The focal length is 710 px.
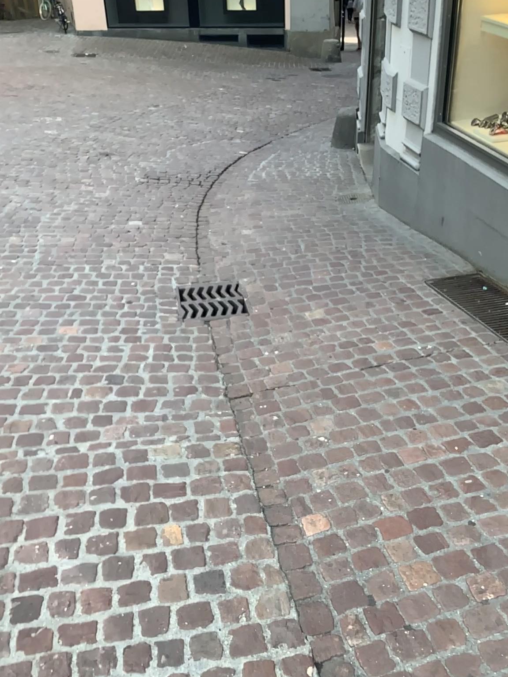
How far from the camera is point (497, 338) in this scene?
3385 mm

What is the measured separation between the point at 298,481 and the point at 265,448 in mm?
245

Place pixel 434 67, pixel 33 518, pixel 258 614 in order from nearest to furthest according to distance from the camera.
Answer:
pixel 258 614 → pixel 33 518 → pixel 434 67

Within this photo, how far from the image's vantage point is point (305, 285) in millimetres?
4165

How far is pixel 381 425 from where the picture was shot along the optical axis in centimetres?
276

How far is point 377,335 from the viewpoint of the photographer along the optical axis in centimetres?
349

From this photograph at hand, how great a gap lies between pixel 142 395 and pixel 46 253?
6.49 feet

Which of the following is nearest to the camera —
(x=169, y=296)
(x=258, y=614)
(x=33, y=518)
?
(x=258, y=614)

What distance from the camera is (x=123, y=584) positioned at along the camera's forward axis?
2042 millimetres

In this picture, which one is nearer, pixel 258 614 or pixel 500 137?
pixel 258 614

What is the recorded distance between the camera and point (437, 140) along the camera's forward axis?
4.46m

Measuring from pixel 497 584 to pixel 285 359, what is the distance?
1594mm

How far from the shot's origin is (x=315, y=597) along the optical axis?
6.55 feet

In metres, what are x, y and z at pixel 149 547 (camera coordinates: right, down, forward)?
(-0.32, 0.64, 2.18)

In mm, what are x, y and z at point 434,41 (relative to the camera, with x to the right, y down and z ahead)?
(1097, -1809, 4316)

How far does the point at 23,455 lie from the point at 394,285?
2314 millimetres

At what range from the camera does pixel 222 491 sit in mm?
2453

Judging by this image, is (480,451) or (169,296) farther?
(169,296)

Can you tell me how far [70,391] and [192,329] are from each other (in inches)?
33.0

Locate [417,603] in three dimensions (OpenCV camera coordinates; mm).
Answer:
(452, 733, 1942)

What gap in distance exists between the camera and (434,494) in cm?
235

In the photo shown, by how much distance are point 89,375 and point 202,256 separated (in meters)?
1.65

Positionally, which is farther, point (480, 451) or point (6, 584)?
point (480, 451)
